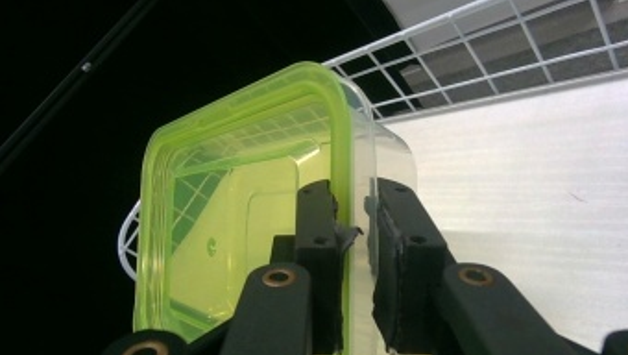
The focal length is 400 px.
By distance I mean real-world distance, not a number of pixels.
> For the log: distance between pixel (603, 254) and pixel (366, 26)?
About 132.1 centimetres apart.
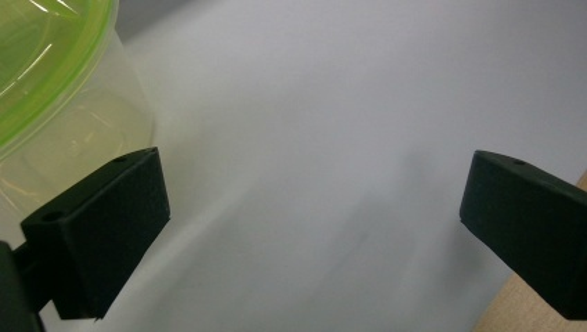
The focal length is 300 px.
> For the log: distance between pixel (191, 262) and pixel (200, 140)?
About 5.4 centimetres apart.
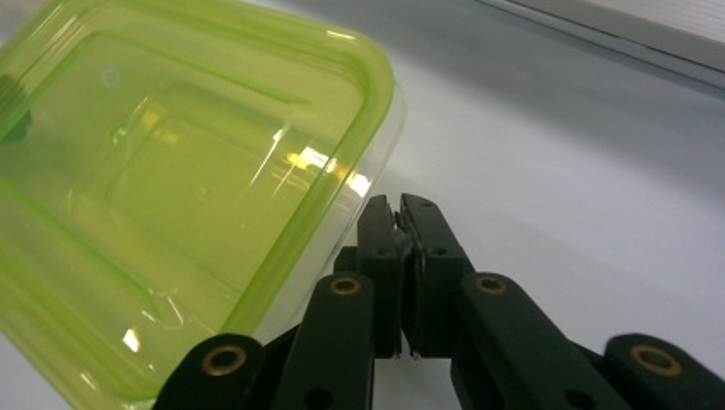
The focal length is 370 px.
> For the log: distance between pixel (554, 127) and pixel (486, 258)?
About 5.5 centimetres apart.
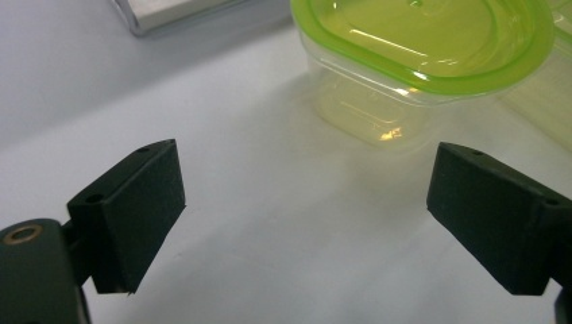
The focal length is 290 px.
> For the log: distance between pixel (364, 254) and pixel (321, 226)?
About 2.3 centimetres apart.
